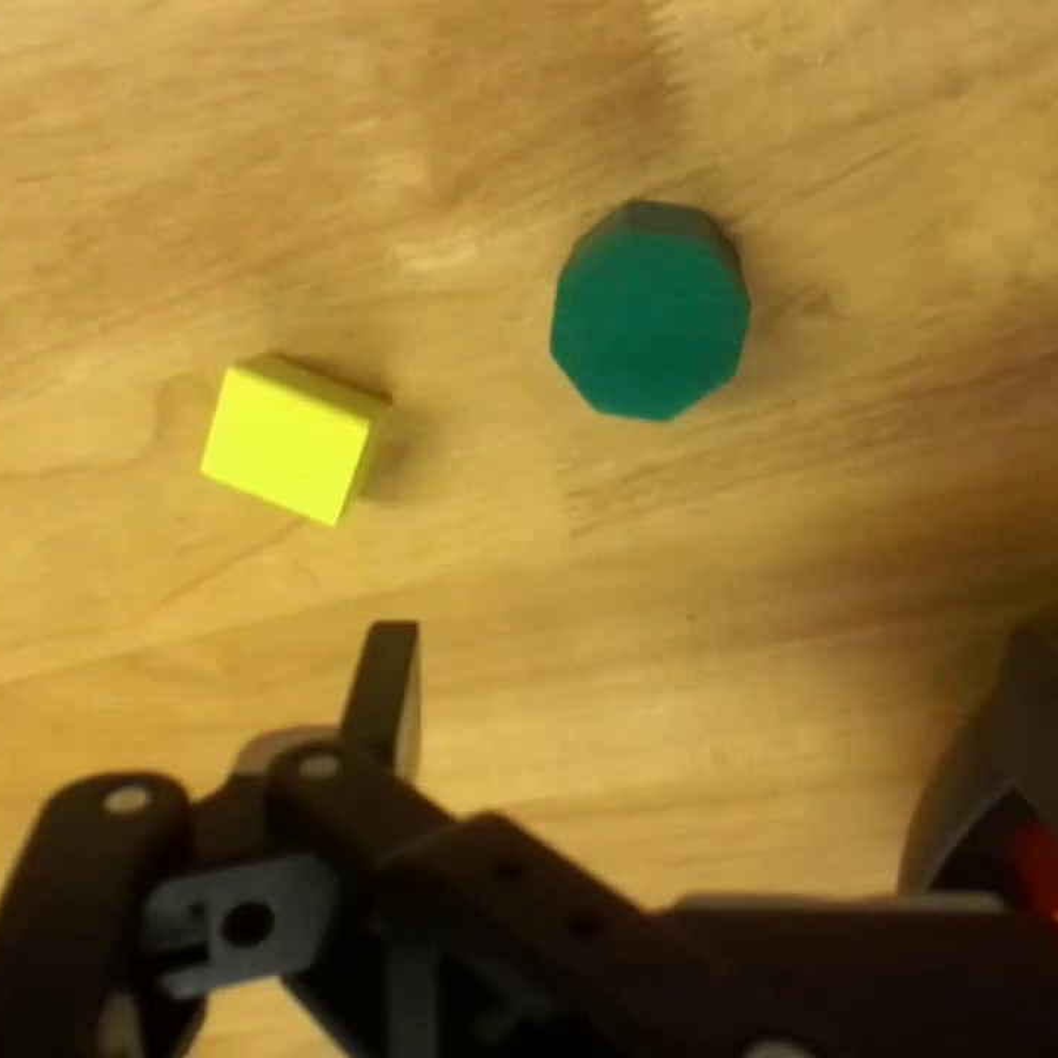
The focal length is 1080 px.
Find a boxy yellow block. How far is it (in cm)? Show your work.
Pixel: (290, 443)
Edges: (217, 407), (365, 467)
Size in pixels = √((365 − 217)² + (467 − 407)²) = 160 px
Actual size ≈ 3.6 cm
Distance = focal length × actual size / size in pixels = 1080 × 3.6 / 160 = 24.3 cm
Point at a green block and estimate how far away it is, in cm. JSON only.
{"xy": [650, 326], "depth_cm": 20.9}
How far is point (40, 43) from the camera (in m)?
0.241
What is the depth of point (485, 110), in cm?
23.3
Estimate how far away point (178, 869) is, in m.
0.106
